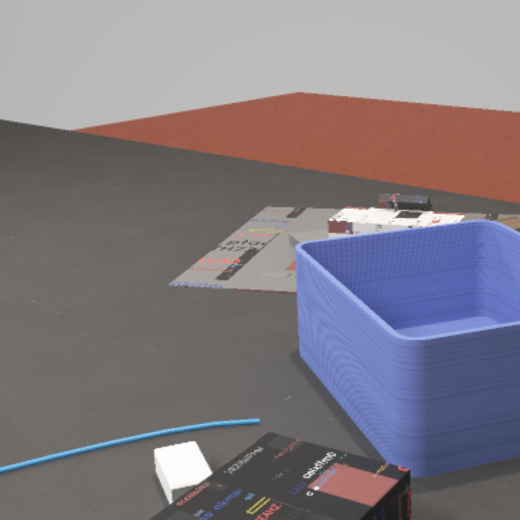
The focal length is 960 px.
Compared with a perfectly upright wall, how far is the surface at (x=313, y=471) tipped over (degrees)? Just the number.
90

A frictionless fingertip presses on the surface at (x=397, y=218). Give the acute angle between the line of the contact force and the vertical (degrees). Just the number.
1

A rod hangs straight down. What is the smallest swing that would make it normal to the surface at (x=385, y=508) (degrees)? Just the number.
90

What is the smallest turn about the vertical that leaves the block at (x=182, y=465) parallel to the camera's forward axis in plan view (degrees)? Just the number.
16

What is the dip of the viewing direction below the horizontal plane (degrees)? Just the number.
17

